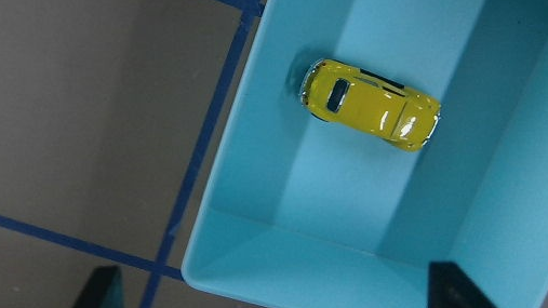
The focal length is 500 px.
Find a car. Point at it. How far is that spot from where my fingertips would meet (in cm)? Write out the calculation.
Where the fingertips would meet: pixel (271, 275), depth: about 16.0 cm
Car: pixel (342, 93), depth: about 36.9 cm
Forward = object depth - fingertip depth = 36.9 - 16.0 = 20.9 cm
Right of the fingertips: about 6.7 cm
Down from the fingertips: about -5.8 cm
Straight-line distance = sqrt(forward^2 + right^2 + down^2) = sqrt(20.9^2 + 6.7^2 + (-5.8)^2) = 22.7 cm
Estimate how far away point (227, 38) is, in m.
0.39
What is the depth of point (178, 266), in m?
0.44
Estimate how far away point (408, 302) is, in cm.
38.9
